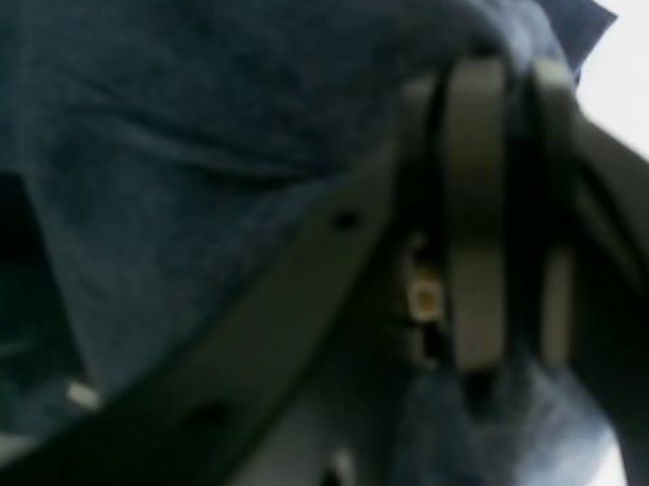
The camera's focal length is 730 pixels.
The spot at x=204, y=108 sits 0.131 meters from the camera.
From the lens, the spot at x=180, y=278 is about 0.134 meters away.
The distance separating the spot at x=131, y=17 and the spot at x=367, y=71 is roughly 0.043 meters.
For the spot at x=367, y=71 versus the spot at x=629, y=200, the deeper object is the spot at x=367, y=71.
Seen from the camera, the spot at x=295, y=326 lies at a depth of 0.073 meters.
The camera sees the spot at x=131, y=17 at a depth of 0.134 meters.
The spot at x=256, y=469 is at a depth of 0.061 meters.
